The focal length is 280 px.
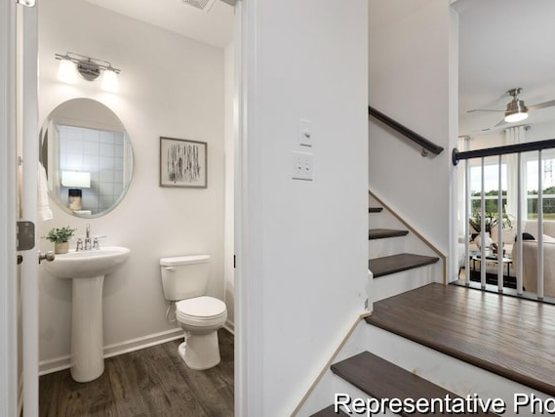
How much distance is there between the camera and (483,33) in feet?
9.53

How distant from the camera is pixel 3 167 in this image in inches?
31.1

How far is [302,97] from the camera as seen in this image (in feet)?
4.36

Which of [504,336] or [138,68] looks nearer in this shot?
[504,336]

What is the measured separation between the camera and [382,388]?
125 centimetres

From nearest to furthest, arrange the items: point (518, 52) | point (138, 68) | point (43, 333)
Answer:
point (43, 333) < point (138, 68) < point (518, 52)

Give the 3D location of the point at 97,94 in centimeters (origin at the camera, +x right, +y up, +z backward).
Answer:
(-146, 92, -229)

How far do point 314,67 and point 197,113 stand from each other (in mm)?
1724

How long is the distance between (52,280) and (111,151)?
3.54ft

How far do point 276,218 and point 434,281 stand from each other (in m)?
1.71

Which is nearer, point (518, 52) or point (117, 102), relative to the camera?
point (117, 102)

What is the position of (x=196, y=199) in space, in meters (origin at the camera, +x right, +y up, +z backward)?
(-0.79, 0.09, -2.77)

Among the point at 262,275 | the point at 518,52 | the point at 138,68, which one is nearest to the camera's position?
the point at 262,275

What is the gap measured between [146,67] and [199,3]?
27.8 inches

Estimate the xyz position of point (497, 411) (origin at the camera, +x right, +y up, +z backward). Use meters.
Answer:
(0.85, -0.78, -1.09)

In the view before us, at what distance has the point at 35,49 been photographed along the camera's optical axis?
3.07 feet

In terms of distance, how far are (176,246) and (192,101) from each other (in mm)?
1402

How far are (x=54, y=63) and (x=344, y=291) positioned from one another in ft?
8.54

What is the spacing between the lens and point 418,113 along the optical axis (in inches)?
95.6

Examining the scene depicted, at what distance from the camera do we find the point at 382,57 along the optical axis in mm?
2736

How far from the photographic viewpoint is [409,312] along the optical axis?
5.33 feet

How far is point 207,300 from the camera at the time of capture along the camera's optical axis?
2.32m

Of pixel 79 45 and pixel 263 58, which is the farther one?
pixel 79 45
